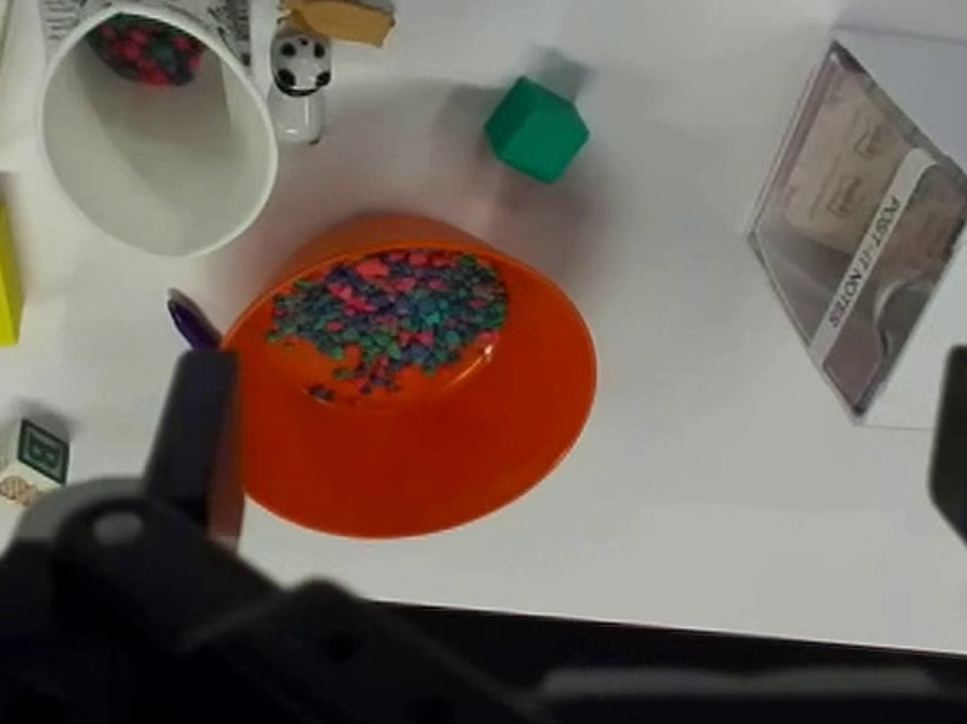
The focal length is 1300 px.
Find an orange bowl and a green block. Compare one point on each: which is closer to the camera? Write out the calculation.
Orange bowl: at (386, 464), depth ≈ 65.6 cm
Green block: at (535, 133), depth ≈ 55.7 cm
Depths: 55.7 < 65.6
Closer: green block
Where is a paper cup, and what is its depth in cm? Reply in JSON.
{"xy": [158, 151], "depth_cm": 50.9}
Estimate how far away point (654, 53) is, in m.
0.574
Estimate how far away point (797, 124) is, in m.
0.591
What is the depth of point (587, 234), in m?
0.627
